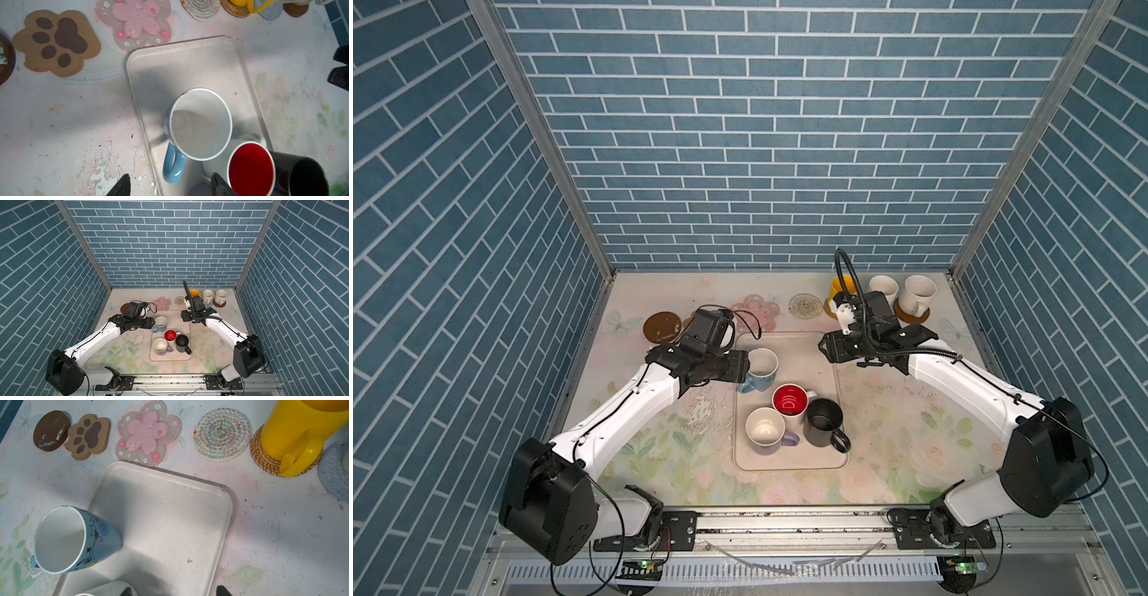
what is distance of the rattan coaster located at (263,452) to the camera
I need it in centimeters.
The camera is 24.7 centimetres from the rattan coaster located at (263,452).
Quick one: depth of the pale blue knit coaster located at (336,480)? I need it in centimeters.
Roughly 21.5 centimetres from the viewpoint.
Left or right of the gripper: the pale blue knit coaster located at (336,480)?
Easy: right.
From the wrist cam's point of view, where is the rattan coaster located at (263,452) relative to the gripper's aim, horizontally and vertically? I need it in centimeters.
Slide 16.3 centimetres right and 6.6 centimetres up.
